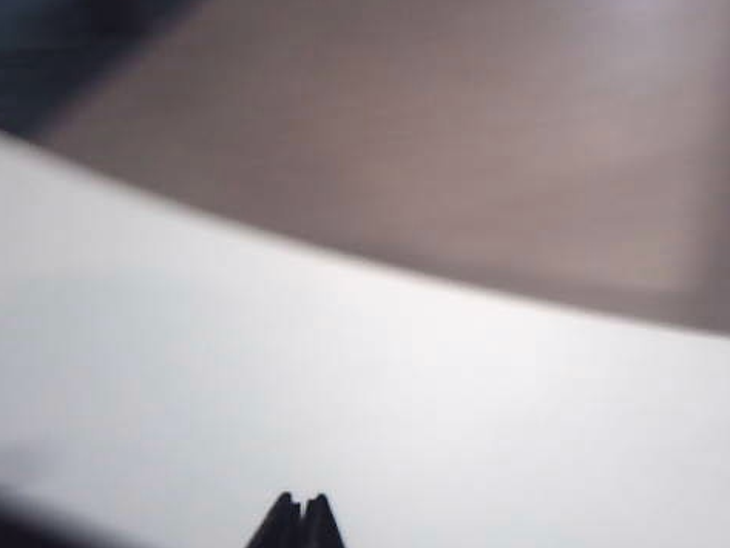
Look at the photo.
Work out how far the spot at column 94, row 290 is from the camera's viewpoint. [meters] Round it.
0.46 m.

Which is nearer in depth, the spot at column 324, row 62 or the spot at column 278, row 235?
The spot at column 278, row 235.

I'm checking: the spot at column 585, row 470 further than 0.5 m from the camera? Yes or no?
No.

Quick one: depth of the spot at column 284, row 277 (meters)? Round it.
0.46 m.

